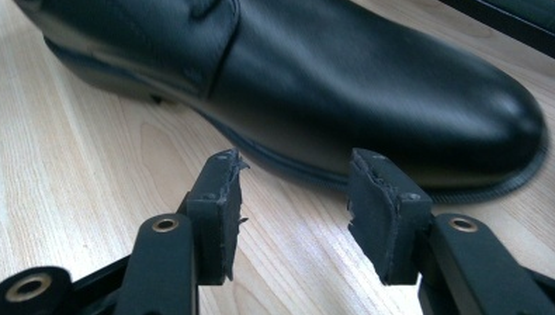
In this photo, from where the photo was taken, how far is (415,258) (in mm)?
74

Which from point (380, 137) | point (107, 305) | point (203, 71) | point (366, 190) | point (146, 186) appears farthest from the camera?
point (146, 186)

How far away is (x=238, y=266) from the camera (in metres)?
0.158

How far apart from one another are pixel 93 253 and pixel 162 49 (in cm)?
12.1

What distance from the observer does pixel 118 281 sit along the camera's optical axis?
6.6 cm

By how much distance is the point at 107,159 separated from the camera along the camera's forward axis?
7.92 inches

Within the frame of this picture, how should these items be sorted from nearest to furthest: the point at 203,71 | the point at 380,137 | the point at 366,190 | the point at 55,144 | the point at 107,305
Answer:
the point at 107,305 < the point at 366,190 < the point at 380,137 < the point at 203,71 < the point at 55,144

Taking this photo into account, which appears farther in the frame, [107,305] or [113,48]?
[113,48]

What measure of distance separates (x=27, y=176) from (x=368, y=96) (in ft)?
0.745

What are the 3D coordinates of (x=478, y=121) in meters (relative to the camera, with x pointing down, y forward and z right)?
(-0.016, 0.138, 0.090)

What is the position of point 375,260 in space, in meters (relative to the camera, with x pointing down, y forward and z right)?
(0.028, 0.083, 0.027)

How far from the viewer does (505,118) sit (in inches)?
5.48

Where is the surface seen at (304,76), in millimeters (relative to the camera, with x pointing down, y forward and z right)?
(-37, 142, 12)

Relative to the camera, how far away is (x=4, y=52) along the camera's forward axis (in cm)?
27.4

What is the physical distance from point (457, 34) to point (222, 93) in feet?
0.548

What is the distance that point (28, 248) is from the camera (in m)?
0.180

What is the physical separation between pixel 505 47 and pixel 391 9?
7.9 centimetres

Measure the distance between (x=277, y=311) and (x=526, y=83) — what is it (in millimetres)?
193

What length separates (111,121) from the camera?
21.7cm

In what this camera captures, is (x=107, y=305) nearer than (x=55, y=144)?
Yes

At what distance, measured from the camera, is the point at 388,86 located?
0.460 ft

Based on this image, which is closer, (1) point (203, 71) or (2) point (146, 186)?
(1) point (203, 71)
